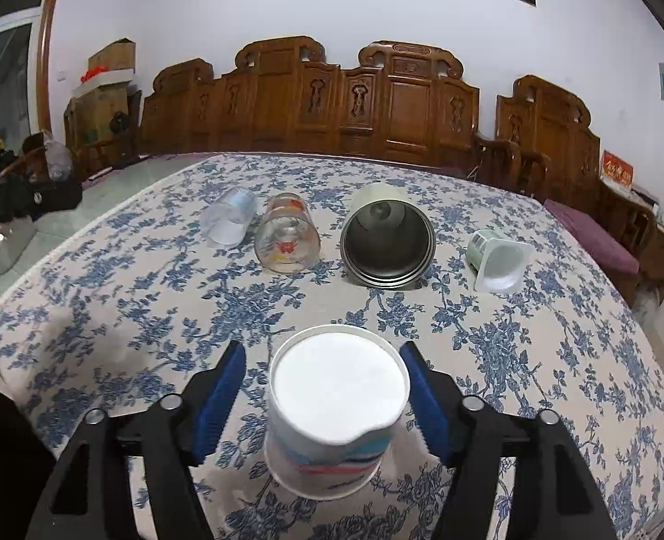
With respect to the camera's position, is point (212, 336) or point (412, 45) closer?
point (212, 336)

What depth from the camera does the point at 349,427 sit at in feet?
0.253

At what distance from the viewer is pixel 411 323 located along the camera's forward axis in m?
0.242

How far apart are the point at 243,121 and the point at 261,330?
59.28 inches

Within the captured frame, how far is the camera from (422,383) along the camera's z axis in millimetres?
86

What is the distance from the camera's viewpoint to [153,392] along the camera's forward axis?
16.3cm

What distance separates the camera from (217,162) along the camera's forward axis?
71.5 cm

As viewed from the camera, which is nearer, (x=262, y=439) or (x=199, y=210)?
(x=262, y=439)

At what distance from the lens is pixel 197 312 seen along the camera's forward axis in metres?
0.237

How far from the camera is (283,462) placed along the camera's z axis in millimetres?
105

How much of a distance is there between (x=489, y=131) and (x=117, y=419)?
161.2cm

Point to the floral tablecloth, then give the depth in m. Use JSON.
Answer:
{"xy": [141, 287], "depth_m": 0.260}

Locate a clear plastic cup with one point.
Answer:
(228, 221)

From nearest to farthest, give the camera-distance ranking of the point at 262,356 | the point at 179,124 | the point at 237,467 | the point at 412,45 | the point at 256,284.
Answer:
the point at 237,467 → the point at 262,356 → the point at 256,284 → the point at 412,45 → the point at 179,124

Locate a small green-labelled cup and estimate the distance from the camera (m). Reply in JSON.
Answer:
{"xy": [500, 260], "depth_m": 0.270}

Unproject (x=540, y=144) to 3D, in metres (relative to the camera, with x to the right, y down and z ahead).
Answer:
(1.088, -0.654, 1.052)

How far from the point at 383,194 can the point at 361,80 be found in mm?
1267

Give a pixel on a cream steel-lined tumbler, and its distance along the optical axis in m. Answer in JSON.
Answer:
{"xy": [388, 242], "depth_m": 0.291}

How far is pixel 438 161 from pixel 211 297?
1.291 metres

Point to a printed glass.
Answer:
(287,239)

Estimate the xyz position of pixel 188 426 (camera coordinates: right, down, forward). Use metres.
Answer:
(-0.040, 0.044, 0.063)

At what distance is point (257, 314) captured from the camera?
0.793ft
